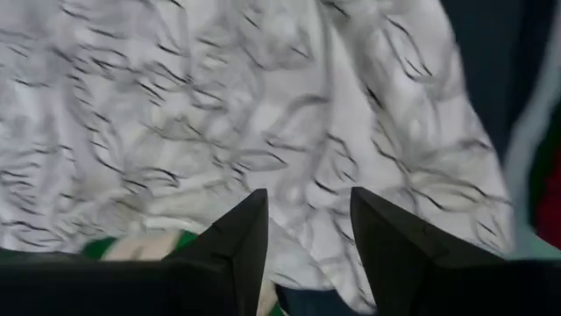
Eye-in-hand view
i need the depth for the point at x=197, y=258
[1] 0.058 metres [2] 0.082 metres
Answer:
1
Which of these is closer to the viewer: the point at x=275, y=39 or the point at x=547, y=39?
[1] the point at x=275, y=39 [2] the point at x=547, y=39
Answer:
1
Estimate the real-world distance between the point at x=291, y=251 and the point at x=403, y=136.
[1] 0.105 metres [2] 0.847 metres [3] 0.422 metres [4] 0.210 metres
Answer:
1
At what distance from the camera does the point at x=403, y=136 appear?
[1] 0.236 metres [2] 0.163 metres
Answer:
2
